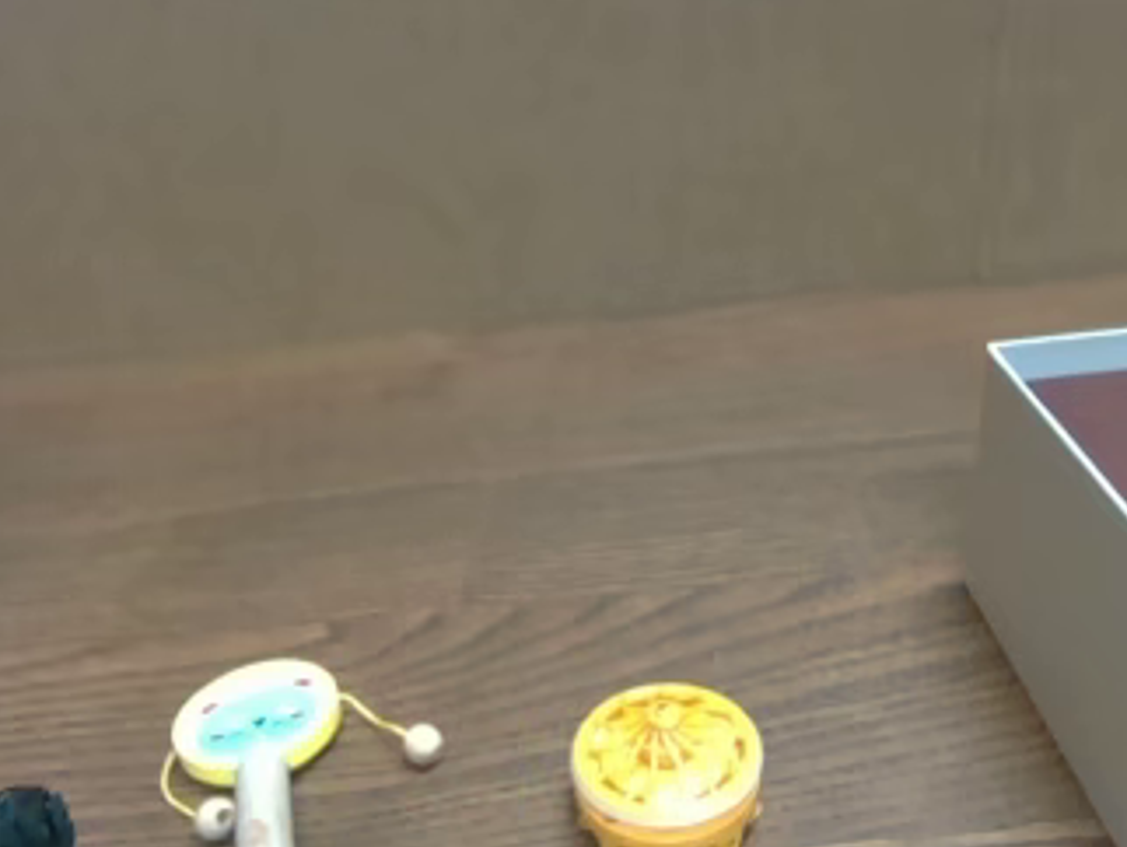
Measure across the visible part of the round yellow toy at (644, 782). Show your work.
Physical span ≈ 4.8 cm
Edge pixels: (575, 782), (757, 782)
Apparent span = 757 − 575 = 182 px
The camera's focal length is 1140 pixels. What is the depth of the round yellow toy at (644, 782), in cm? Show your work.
Distance = focal length × physical span ÷ apparent span = 1140 × 4.8 ÷ 182 = 30.1 cm
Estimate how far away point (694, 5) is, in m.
0.55
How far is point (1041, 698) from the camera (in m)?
0.34
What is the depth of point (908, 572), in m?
0.40
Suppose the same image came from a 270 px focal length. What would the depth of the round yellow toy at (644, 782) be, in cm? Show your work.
Distance = focal length × physical span ÷ apparent span = 270 × 4.8 ÷ 182 = 7.1 cm
